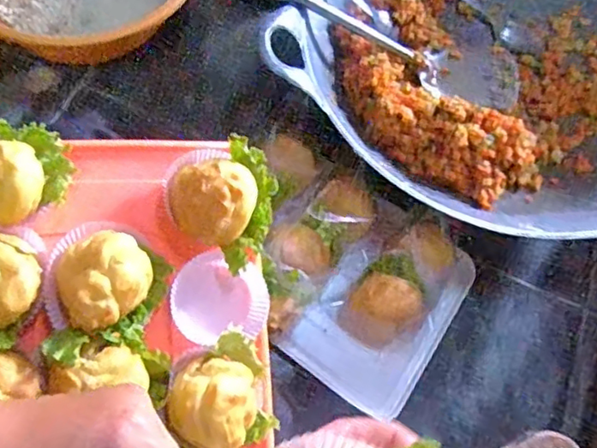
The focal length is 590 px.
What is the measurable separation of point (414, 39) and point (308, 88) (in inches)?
8.12

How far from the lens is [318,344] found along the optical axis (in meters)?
0.598

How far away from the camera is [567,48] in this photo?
72.3 cm

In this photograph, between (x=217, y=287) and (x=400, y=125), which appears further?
(x=400, y=125)

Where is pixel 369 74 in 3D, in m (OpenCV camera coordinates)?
(0.075, -0.162, 0.638)

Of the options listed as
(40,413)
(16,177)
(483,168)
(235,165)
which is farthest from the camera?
(483,168)

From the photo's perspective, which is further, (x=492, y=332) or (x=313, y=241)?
(x=492, y=332)

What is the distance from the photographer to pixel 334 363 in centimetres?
60.0

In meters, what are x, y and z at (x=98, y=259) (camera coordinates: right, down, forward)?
(-0.135, 0.025, 0.388)

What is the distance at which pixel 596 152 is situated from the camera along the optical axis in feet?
2.219

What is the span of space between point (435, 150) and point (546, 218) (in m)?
0.120

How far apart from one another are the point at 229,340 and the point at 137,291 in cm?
7.6

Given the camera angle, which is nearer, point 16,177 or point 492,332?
point 16,177

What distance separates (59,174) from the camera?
413 mm

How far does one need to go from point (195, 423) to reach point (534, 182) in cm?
44.6

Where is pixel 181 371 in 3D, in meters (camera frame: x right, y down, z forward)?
(-0.084, 0.103, 0.422)

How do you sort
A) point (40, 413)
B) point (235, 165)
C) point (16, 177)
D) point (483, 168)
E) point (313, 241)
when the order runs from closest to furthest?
point (40, 413)
point (16, 177)
point (235, 165)
point (313, 241)
point (483, 168)

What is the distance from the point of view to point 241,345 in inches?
17.01

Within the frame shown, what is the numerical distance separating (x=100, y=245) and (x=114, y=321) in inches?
2.04

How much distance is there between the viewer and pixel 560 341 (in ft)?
2.155

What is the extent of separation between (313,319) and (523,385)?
0.216 m

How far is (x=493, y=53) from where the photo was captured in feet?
2.355

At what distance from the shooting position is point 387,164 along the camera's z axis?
2.036 feet
